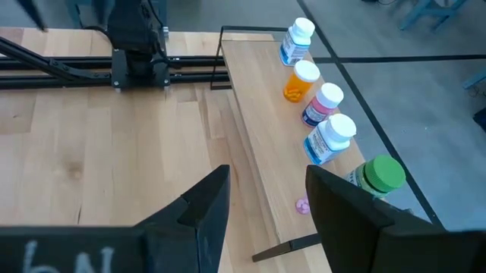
<question>If the screen darkens row by row starting at the top, which of the white bottle seen at column 296, row 44 or the green bottle seen at column 378, row 177 goes dark first?</question>
<answer>The white bottle.</answer>
<question>If the gripper were directly over the white bottle seen at column 296, row 44 but should be over the green bottle seen at column 378, row 177, which way should it shift to correct the error, left or right?</question>
<answer>Right.</answer>
<question>Seen from in front of a backlit sign showing this photo, does the green bottle seen at column 378, row 177 appear to the right or left of the white bottle seen at column 296, row 44?</question>
<answer>Right.</answer>
